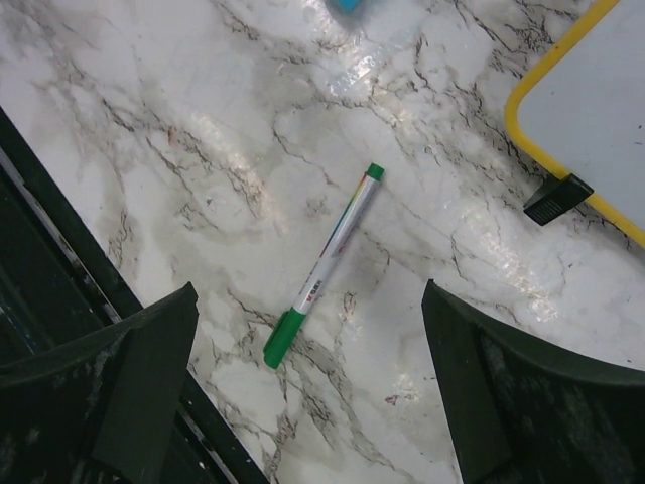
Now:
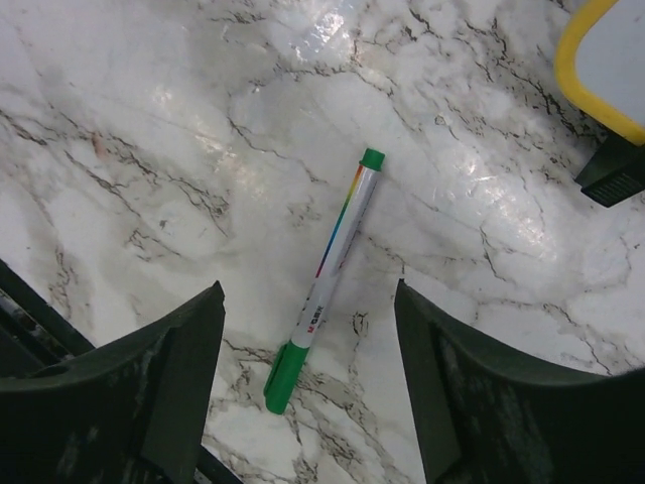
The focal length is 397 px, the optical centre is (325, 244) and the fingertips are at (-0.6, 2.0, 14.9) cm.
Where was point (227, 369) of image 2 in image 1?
[237, 327]
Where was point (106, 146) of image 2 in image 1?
[178, 138]
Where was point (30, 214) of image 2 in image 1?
[109, 181]
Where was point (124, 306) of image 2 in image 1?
[165, 263]
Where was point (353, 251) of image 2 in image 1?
[351, 241]
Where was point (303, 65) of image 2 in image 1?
[334, 98]
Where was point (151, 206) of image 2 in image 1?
[202, 186]
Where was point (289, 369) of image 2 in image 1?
[287, 331]
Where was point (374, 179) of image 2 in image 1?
[373, 187]
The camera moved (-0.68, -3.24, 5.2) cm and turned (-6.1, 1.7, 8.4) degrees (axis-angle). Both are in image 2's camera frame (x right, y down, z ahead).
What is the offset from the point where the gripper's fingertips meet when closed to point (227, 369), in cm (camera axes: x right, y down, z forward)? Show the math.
In image 1: (237, 327)
Lens distortion: small
Without the rotation = (237, 327) rotated by (6.1, -1.7, -8.4) degrees = (236, 297)
Disparity in y = 297 - 369 = -72 px
Pixels from centre = 297 - 244 = 53 px
Depth = (focal length × move down - pixels from centre × move ahead) / disparity = (397 × (-3.24) - 53 × 5.2) / (-72) = (-1286.28 - 275.6) / (-72) = -1561.88 / (-72) = 21.7 cm
Right of the camera = (x - centre x) × depth / focal length = (227 - 325) × 21.7 / 397 = -5.4 cm
Down from the camera = (y - centre y) × depth / focal length = (369 - 244) × 21.7 / 397 = 6.8 cm
From the fingertips = (right, down, depth) - fingertips = (-5.4, 6.8, 21.7) - (-0.6, 2.0, 14.9) = (-4.8, 4.8, 6.8) cm
Between the fingers? no
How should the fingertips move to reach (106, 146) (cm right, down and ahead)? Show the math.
In image 1: (178, 138)
Lens distortion: small
Without the rotation = (178, 138) rotated by (6.1, -1.7, -8.4) degrees = (142, 115)
Disparity in x = 142 - 106 = 36 px
Pixels from centre = 142 - 325 = -183 px
Depth = (focal length × move right - pixels from centre × move ahead) / disparity = (397 × (-0.68) - (-183) × 5.2) / 36 = (-269.96 - (-951.6)) / 36 = 681.64 / 36 = 18.9 cm
Right of the camera = (x - centre x) × depth / focal length = (106 - 325) × 18.9 / 397 = -10.4 cm
Down from the camera = (y - centre y) × depth / focal length = (146 - 244) × 18.9 / 397 = -4.7 cm
From the fingertips = (right, down, depth) - fingertips = (-10.4, -4.7, 18.9) - (-0.6, 2.0, 14.9) = (-9.8, -6.7, 4.0) cm
Between the fingers? no
